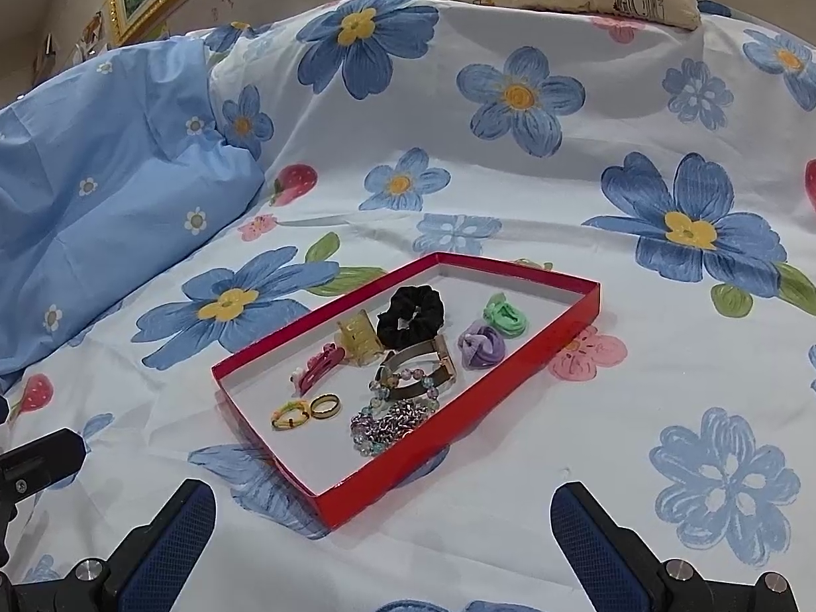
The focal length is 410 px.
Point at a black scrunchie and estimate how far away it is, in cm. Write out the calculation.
Position in the image: (410, 306)
Endpoints: (376, 327), (442, 303)
Size in the image = √((442 - 376)² + (327 - 303)²) = 70 px
Actual size ≈ 6.6 cm
Depth = focal length × actual size / size in the image = 410 × 6.6 / 70 = 38.7 cm
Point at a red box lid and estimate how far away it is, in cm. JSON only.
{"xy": [374, 483], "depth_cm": 21.5}
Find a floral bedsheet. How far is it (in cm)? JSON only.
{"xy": [504, 175], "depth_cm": 52.6}
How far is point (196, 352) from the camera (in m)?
0.426
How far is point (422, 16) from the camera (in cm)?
45.5
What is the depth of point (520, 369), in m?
0.269
